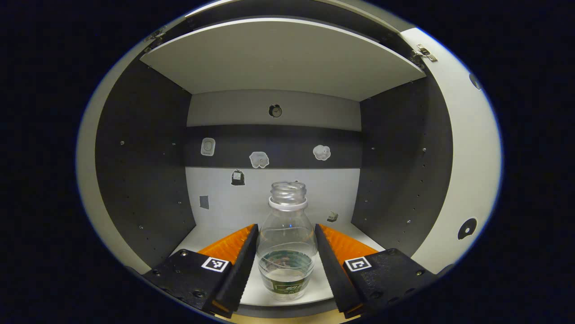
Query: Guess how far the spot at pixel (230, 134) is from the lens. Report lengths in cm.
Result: 31.8 centimeters
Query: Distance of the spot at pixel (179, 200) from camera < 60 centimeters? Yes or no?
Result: yes
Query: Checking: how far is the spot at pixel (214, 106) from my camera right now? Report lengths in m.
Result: 0.304 meters
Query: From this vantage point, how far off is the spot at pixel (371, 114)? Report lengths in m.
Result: 0.307 meters
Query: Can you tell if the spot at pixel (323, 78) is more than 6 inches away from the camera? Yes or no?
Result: yes
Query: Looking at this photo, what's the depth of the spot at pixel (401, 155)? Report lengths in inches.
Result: 8.6 inches
